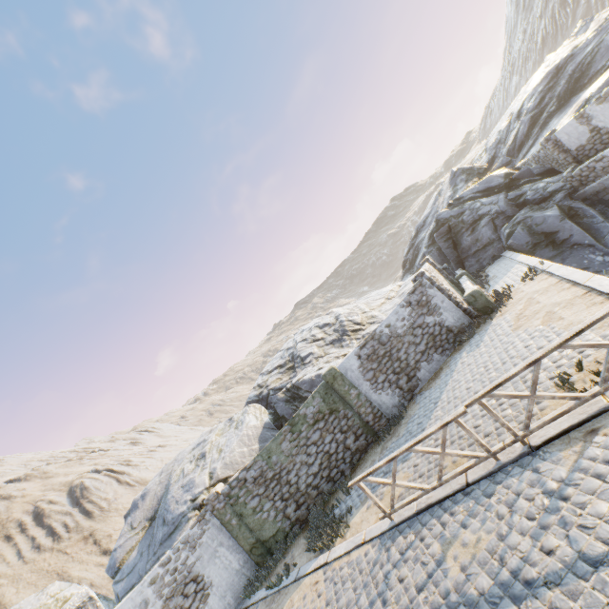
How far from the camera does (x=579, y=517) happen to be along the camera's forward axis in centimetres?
406

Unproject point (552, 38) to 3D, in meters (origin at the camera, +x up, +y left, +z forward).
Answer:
(69.22, -64.51, 79.25)

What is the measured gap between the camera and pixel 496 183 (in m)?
19.7

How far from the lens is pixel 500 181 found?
1950 centimetres

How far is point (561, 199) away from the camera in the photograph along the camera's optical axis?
16297 mm

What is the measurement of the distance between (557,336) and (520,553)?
5.36 metres

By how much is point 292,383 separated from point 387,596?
33.7 ft

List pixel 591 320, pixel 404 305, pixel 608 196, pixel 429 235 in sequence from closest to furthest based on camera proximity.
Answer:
pixel 591 320 < pixel 404 305 < pixel 608 196 < pixel 429 235

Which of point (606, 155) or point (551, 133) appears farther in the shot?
point (551, 133)

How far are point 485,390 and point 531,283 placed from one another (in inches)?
324

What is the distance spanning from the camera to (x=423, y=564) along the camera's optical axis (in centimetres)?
549

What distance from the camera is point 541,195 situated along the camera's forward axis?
17.0 m

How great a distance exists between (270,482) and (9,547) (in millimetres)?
36539

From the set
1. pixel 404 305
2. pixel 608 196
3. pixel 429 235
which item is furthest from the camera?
pixel 429 235

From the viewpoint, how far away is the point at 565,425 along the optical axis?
5273mm

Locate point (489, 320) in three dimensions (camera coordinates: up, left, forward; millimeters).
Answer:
(-623, -7341, 12078)

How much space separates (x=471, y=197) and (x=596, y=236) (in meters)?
7.48

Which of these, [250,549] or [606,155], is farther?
[606,155]

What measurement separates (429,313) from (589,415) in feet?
26.6

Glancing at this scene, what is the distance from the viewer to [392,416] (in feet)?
38.6

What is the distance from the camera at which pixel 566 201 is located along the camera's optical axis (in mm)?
16203

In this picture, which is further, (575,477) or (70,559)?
(70,559)

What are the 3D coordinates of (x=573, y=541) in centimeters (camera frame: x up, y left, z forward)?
(-304, -344, 389)
